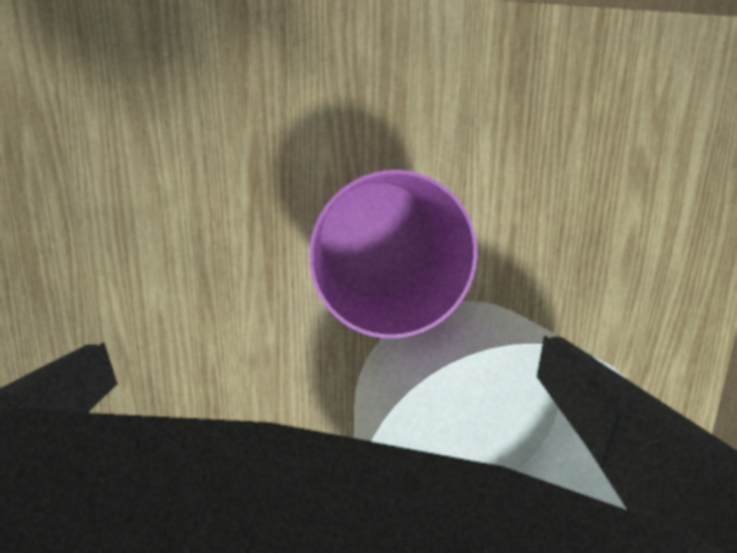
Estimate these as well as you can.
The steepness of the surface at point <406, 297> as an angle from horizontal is 89 deg.
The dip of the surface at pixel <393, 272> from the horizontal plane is 0 deg.
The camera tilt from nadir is 13 deg.
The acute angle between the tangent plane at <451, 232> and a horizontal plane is 89 deg.
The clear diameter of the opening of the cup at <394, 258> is 0.089m.
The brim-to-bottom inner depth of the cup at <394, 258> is 0.082m.
